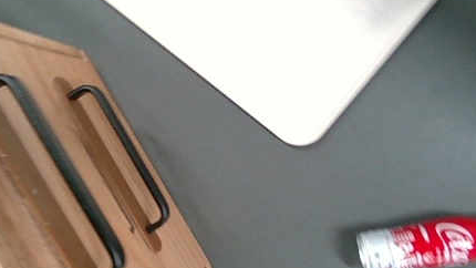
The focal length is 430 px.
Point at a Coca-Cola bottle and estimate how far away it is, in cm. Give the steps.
Location: (456, 240)
Endpoints: (445, 218), (453, 266)
Size in pixels = √((453 − 445)² + (266 − 218)²) = 49 px
Actual size ≈ 5.5 cm
Distance = focal length × actual size ÷ size in pixels = 430 × 5.5 ÷ 49 = 48.3 cm
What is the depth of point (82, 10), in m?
0.565
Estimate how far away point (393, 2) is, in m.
0.501
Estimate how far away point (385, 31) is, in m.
0.505
